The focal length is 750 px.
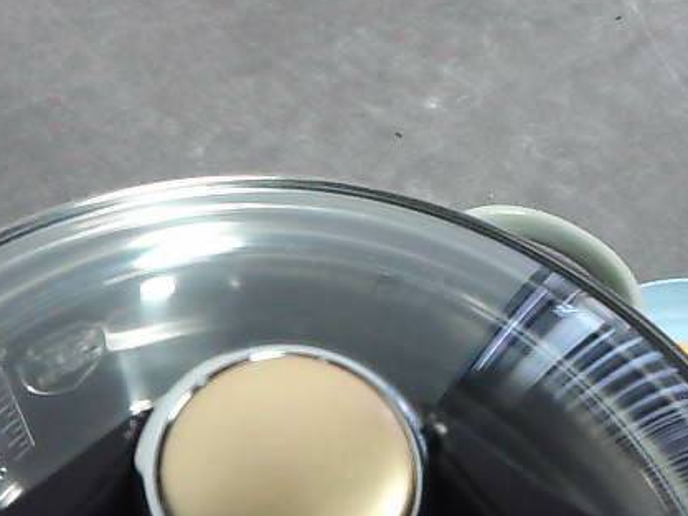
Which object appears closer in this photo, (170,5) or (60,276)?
(60,276)

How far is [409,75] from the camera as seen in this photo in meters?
0.520

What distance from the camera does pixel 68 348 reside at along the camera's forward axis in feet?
0.661

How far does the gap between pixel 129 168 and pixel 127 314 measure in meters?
0.242

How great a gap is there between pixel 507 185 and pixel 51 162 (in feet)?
0.880

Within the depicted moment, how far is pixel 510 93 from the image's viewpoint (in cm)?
51.5

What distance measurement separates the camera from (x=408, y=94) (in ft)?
1.659

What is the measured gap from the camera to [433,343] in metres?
0.218

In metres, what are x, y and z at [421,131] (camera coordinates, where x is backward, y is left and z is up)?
(-0.482, -0.049, 0.080)

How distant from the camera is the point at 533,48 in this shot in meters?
0.553

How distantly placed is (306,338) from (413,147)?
0.272 metres

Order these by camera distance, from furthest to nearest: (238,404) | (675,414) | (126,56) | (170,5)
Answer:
(170,5) > (126,56) > (675,414) > (238,404)

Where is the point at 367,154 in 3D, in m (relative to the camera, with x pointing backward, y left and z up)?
(-0.462, -0.014, 0.064)

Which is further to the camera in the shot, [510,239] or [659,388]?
[510,239]

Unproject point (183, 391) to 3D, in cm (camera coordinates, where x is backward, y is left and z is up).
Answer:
(-12.0, 2.6, -2.2)

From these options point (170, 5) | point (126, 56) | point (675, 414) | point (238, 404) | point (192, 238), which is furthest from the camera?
point (170, 5)

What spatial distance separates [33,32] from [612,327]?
0.458 m

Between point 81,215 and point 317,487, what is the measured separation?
0.442 ft

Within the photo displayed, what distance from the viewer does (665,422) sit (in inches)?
7.67

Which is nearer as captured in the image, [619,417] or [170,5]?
[619,417]

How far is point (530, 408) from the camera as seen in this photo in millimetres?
206

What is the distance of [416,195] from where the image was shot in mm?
442

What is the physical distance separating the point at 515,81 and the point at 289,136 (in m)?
0.166
